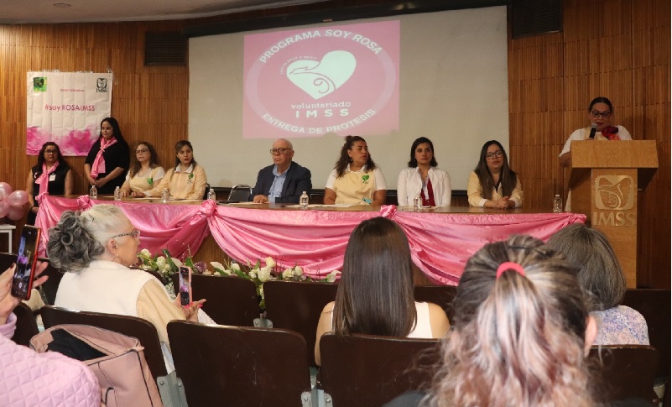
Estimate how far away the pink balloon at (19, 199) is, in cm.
753.1
